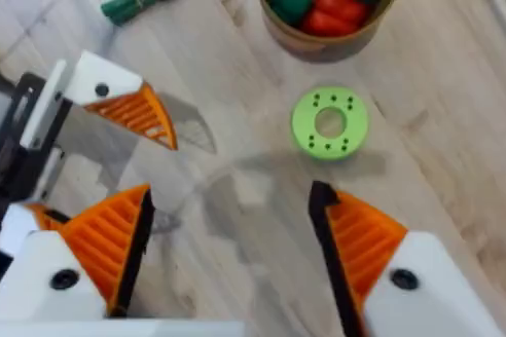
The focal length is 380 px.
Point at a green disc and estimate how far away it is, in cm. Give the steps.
Pixel: (336, 98)
Opposite edges: (291, 123), (367, 123)
Apparent size = 367 − 291 = 76 px
Actual size ≈ 8.8 cm
Depth = focal length × actual size / apparent size = 380 × 8.8 / 76 = 44.0 cm
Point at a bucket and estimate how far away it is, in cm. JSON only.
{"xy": [304, 44], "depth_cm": 39.4}
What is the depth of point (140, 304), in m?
0.51
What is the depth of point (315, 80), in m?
0.46
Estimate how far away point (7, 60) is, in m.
0.49
